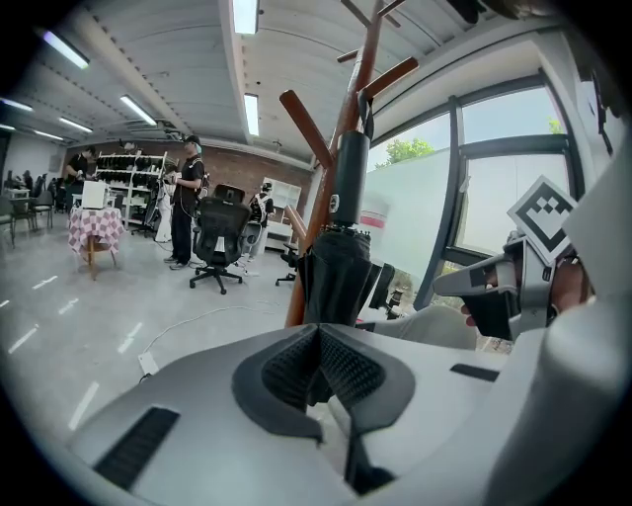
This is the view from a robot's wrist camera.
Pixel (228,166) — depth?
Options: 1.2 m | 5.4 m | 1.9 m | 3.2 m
3.2 m
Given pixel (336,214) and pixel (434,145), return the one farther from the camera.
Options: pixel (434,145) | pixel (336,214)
pixel (434,145)
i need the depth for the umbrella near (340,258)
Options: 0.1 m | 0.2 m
0.1 m
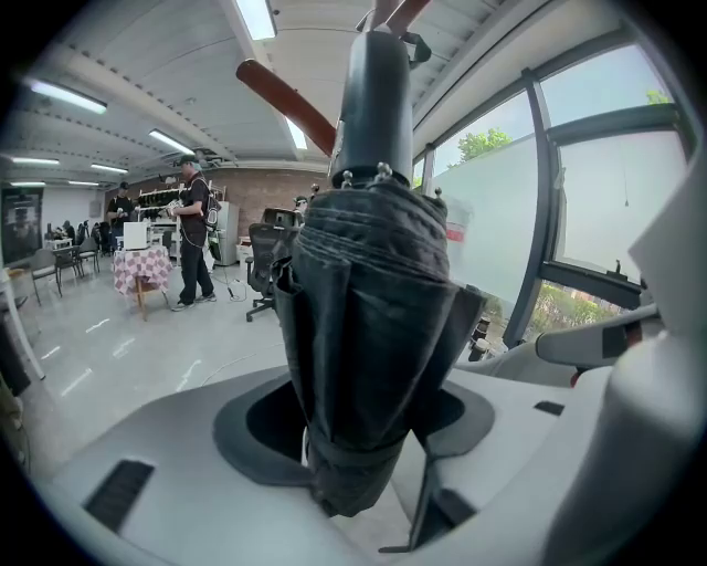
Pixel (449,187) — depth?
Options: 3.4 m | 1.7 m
1.7 m
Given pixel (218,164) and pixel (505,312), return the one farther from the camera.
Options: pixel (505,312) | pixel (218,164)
pixel (218,164)
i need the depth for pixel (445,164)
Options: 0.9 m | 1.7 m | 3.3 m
1.7 m
